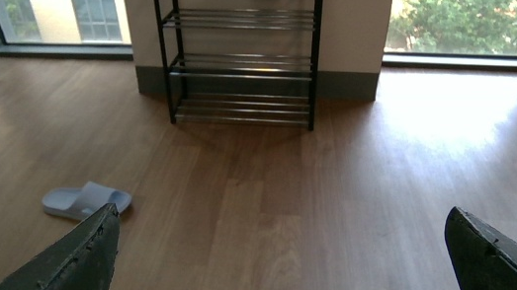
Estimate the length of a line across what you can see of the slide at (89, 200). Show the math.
Physical size: about 19.2 cm
Endpoints: (44, 209), (126, 193)
Apparent size = sqrt((126 - 44)^2 + (209 - 193)^2) = 84 px
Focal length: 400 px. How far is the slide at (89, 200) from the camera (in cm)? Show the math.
Depth = focal length * physical size / apparent size = 400 * 19.2 / 84 = 91.4 cm
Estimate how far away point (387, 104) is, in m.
1.392
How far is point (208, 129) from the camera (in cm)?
124.2
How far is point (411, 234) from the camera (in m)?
0.874
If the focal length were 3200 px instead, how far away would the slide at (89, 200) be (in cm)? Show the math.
Depth = focal length * physical size / apparent size = 3200 * 19.2 / 84 = 731.4 cm
